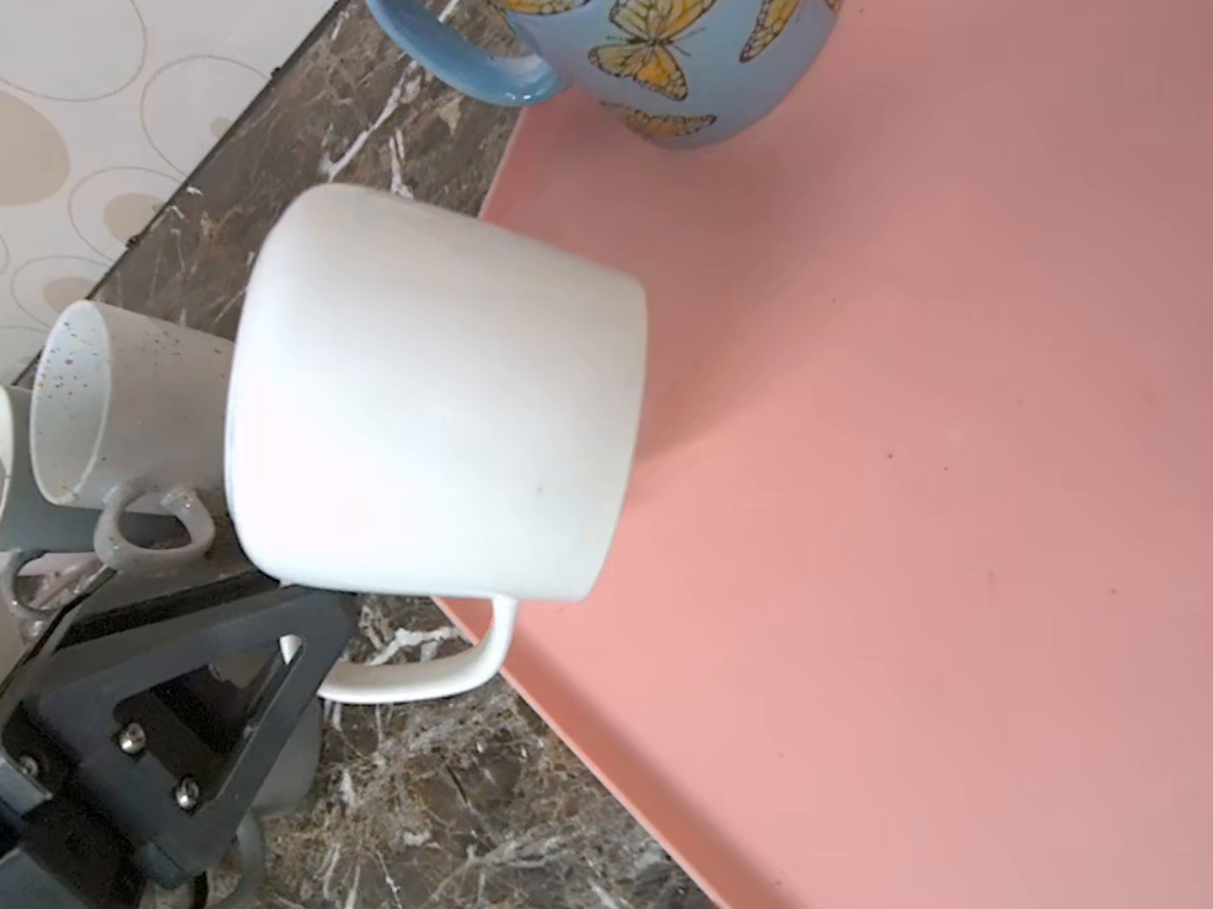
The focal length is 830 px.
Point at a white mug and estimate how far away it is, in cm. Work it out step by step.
Position in the image: (434, 408)
Edges: (227, 418), (622, 503)
Span in the image = √((622 − 227)² + (503 − 418)²) = 404 px
Actual span ≈ 7.8 cm
Distance = focal length × actual span / span in the image = 830 × 7.8 / 404 = 16.0 cm
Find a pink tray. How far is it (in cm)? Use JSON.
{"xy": [1114, 659], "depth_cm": 18.7}
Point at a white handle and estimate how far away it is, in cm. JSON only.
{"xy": [180, 500], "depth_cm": 38.8}
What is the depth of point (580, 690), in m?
0.282
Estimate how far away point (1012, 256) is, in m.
0.209
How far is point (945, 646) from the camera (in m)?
0.210
